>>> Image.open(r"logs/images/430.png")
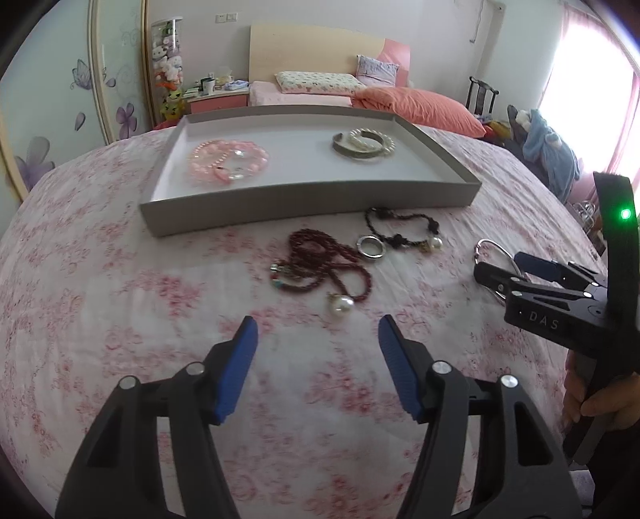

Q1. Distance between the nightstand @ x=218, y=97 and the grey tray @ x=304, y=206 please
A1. 1811 millimeters

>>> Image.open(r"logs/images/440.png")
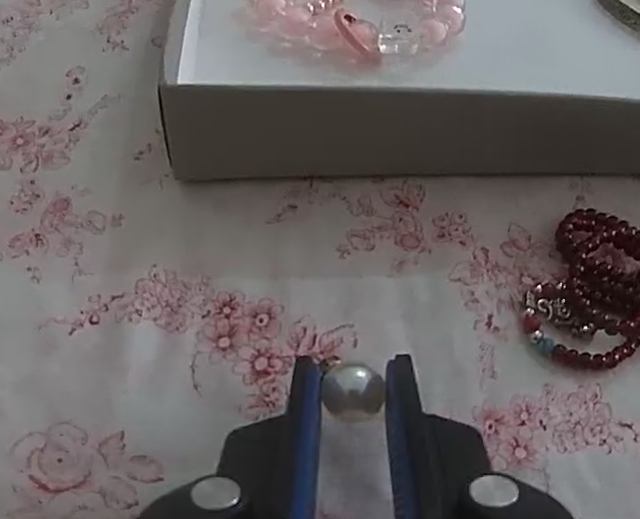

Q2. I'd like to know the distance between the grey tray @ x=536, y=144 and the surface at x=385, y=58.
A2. 72 millimeters

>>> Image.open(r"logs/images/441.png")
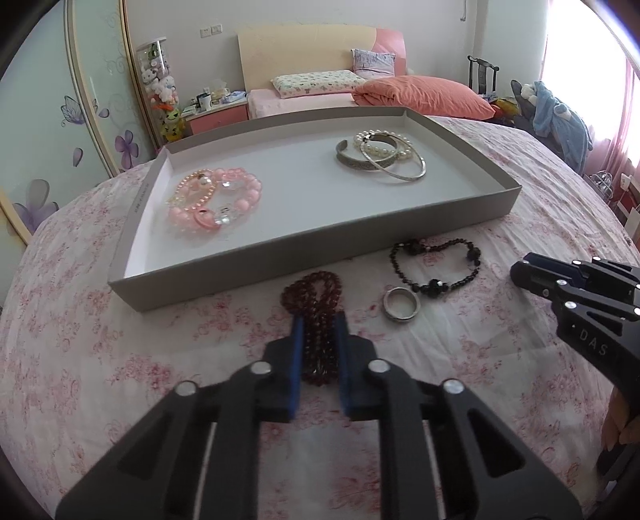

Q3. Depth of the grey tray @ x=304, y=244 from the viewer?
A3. 130 millimeters

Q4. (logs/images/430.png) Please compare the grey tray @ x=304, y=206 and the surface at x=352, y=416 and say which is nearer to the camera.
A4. the surface at x=352, y=416

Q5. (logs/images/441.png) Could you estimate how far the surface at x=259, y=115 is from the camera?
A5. 1242 millimeters

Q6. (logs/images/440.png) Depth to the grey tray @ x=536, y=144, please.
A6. 169 millimeters

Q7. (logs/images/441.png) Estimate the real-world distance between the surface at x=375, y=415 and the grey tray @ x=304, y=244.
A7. 90 millimeters

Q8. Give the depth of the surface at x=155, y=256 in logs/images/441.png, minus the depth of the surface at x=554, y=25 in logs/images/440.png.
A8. -81 millimeters

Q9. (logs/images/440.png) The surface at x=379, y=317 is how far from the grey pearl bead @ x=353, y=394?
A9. 33 millimeters

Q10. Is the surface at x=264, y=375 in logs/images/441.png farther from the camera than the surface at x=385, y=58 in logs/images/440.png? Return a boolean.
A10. false

